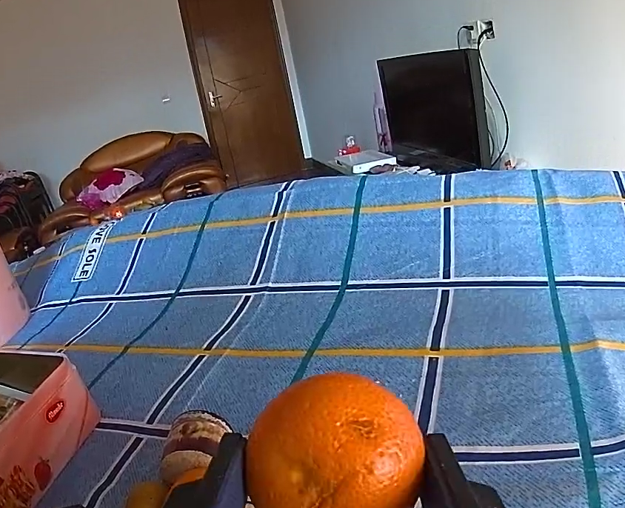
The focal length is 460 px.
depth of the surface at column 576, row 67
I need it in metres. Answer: 1.13
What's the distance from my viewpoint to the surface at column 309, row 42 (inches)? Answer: 141
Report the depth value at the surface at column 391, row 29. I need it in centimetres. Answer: 219
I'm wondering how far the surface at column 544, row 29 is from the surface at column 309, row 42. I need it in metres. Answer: 2.73
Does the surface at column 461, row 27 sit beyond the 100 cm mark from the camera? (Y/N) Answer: Y
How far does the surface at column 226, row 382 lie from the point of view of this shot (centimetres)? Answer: 27
